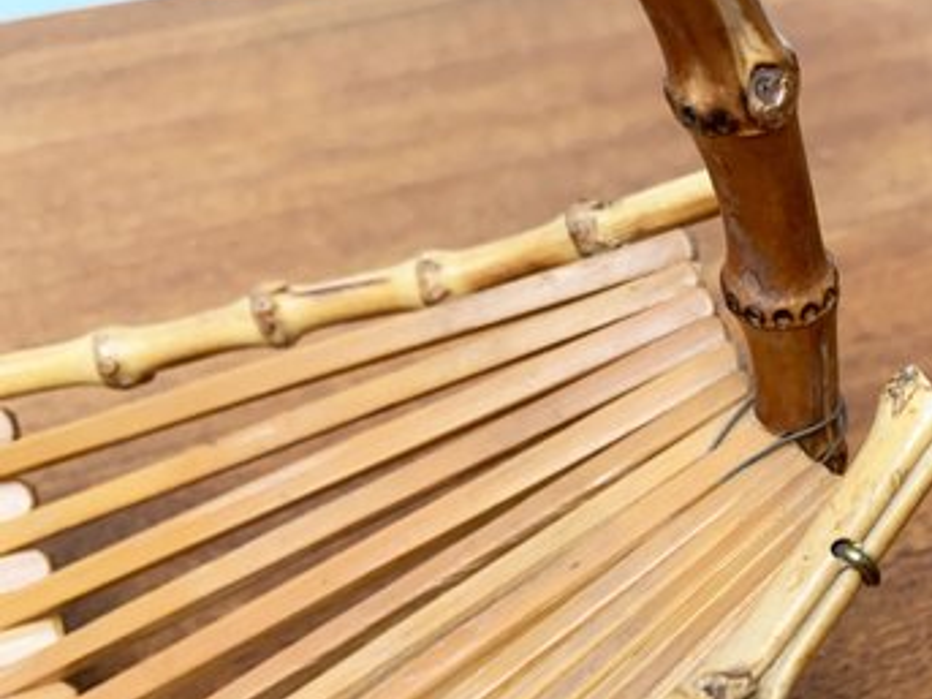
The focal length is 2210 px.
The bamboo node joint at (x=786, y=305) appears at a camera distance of 11.7 inches.
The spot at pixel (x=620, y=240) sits 13.3 inches from the camera.
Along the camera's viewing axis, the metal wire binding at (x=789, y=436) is 12.4 inches out.
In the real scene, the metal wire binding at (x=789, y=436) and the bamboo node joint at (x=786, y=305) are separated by 1.0 inches, point to point.
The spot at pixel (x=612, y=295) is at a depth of 13.1 inches.
